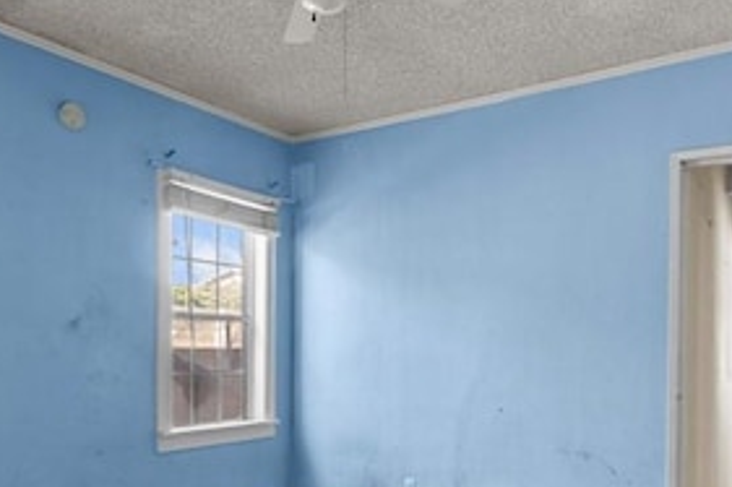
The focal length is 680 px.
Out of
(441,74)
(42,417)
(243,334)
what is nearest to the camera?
(42,417)

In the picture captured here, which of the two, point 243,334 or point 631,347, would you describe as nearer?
point 631,347

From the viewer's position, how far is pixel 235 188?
172 inches

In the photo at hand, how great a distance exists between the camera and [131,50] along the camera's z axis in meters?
3.57

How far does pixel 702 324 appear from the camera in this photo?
3.81 metres

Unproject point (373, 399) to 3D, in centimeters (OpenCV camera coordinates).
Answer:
(5, 104, 431)

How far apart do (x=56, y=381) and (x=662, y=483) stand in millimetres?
3041

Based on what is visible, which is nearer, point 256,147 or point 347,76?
point 347,76

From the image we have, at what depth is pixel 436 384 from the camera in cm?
407

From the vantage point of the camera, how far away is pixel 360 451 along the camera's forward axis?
14.1ft

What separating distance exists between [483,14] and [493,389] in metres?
1.97

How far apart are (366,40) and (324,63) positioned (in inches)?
13.9

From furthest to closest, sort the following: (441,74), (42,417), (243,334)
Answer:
1. (243,334)
2. (441,74)
3. (42,417)

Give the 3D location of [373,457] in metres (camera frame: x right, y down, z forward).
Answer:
(0.05, 1.40, 4.23)

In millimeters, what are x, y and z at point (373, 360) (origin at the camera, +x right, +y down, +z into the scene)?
(54, 786, 4355)

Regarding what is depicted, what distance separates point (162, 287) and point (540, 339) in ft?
7.02

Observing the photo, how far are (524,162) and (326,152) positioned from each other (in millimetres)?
1435

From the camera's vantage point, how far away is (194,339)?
4124 millimetres

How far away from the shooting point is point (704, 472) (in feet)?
12.7

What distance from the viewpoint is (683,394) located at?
10.9ft

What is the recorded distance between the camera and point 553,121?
153 inches

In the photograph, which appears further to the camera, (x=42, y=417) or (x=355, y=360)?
(x=355, y=360)

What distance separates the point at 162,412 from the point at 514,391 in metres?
2.00
